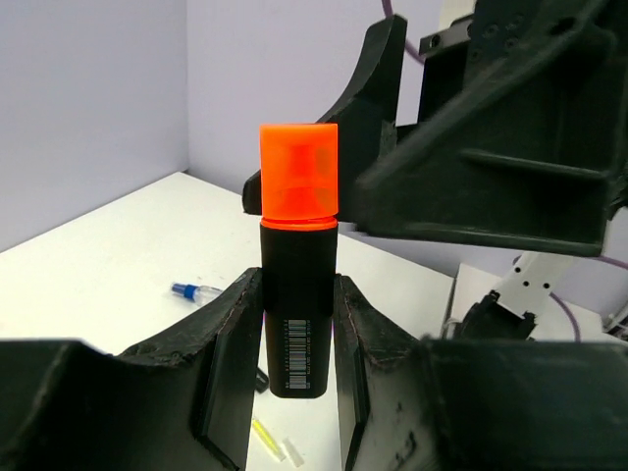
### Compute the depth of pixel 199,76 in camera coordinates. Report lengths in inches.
34.1 in

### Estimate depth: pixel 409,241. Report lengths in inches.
32.8 in

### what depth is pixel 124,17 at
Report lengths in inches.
26.8 in

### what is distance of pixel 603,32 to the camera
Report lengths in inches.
4.4 in

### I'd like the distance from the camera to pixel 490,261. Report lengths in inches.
30.9 in

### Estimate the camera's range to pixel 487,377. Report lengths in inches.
1.3 in

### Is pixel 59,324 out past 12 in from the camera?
yes

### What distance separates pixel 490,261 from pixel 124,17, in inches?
32.8 in

